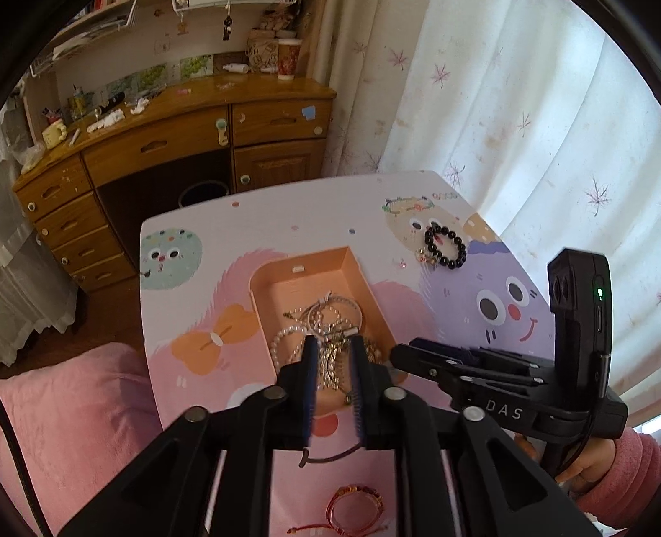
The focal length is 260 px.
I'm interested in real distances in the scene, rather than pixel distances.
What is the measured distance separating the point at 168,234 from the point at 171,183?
0.792m

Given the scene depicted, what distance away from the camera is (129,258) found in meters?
0.815

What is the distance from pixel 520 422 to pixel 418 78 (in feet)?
2.048

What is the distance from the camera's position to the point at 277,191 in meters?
0.440

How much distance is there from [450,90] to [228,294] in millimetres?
630

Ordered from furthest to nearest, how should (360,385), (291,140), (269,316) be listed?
1. (291,140)
2. (269,316)
3. (360,385)

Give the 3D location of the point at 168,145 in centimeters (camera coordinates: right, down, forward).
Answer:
(-48.1, -37.3, 59.4)

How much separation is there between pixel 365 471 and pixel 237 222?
379mm

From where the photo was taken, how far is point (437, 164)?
1.930 ft

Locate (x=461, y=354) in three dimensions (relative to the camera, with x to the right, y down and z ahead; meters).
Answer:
(0.102, 0.066, 0.174)

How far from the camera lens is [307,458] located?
8.23 inches

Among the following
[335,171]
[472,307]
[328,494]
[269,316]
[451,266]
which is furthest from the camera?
[335,171]

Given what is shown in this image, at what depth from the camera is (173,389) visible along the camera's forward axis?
0.224 m

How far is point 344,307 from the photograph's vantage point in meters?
0.320

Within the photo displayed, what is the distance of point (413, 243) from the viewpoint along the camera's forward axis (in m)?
0.416

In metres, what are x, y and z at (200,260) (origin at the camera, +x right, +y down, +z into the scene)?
(-0.181, -0.013, 0.328)

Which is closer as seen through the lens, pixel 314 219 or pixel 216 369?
pixel 216 369

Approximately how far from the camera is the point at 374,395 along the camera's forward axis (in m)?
0.079

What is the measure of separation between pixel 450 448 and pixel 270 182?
0.953m

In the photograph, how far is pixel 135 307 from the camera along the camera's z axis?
876mm

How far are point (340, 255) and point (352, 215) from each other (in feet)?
0.423

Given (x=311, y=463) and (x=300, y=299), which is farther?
(x=300, y=299)

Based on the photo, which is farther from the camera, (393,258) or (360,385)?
(393,258)
